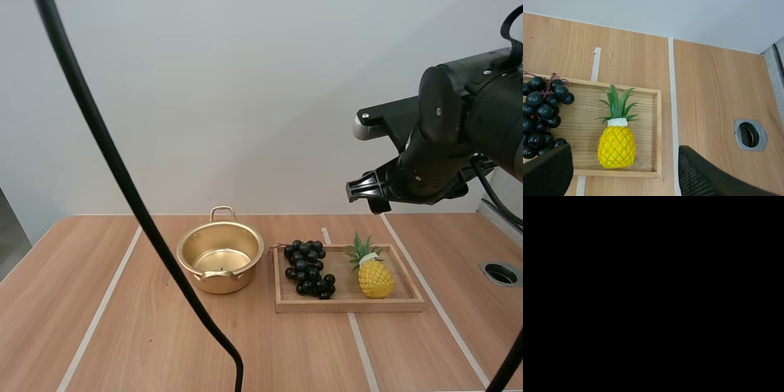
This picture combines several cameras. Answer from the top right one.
The spot at pixel <568, 7> or the yellow pineapple at <617, 143>: which one is farther away from the camera? Answer in a sentence.
Of the spot at pixel <568, 7> and the yellow pineapple at <617, 143>, the one farther from the camera is the spot at pixel <568, 7>.

Depth estimate for the spot at pixel <690, 60>, please. (Unit: inches) Answer in a sentence.
From where the picture was taken, the spot at pixel <690, 60> is about 18.0 inches away.

Compute the norm of the vector from the yellow pineapple at <617, 143> to the spot at pixel <672, 8>. (Unit: inches) Answer in a sentence.
The spot at pixel <672, 8> lies at a distance from the yellow pineapple at <617, 143> of about 11.3 inches.

